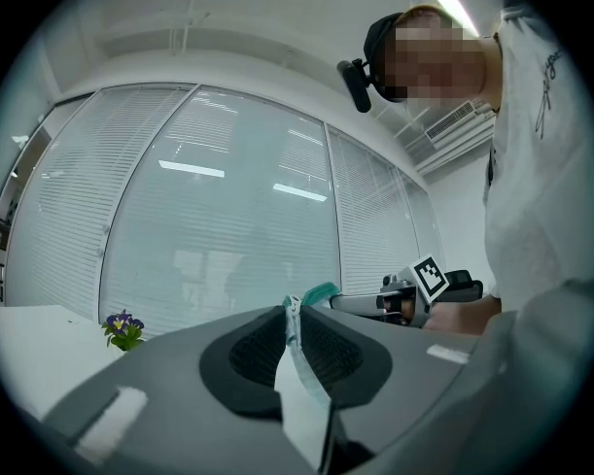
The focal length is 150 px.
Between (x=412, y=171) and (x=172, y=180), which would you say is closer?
(x=172, y=180)

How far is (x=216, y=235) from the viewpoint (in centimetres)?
54.9

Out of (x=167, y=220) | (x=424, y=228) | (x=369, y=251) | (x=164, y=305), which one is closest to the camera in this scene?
(x=164, y=305)

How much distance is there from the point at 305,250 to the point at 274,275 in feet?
0.632

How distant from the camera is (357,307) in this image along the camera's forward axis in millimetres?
194

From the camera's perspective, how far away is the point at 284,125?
87.6 centimetres

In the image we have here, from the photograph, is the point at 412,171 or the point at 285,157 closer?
the point at 285,157

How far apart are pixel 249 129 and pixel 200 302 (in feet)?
3.101

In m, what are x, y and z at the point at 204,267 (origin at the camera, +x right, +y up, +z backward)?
(-0.353, -0.117, -0.502)

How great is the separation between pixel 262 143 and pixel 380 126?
7.016ft

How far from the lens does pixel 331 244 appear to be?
2.524ft

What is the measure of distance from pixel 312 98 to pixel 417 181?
190.1 cm

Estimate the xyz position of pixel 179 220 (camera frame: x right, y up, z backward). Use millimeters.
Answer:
(-471, 65, -492)

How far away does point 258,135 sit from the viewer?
75.7 centimetres

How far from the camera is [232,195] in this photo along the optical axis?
614 mm

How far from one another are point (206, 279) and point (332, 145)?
4.068 feet

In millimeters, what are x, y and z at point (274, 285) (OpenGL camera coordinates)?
(-94, -202, -599)

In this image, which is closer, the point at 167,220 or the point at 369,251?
the point at 167,220

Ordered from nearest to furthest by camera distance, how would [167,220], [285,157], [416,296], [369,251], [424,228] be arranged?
[416,296]
[167,220]
[285,157]
[369,251]
[424,228]

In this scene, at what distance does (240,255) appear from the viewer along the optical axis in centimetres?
57.2

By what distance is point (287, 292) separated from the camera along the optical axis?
61.3 centimetres

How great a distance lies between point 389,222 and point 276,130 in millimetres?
1101

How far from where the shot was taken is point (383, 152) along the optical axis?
4.834 ft
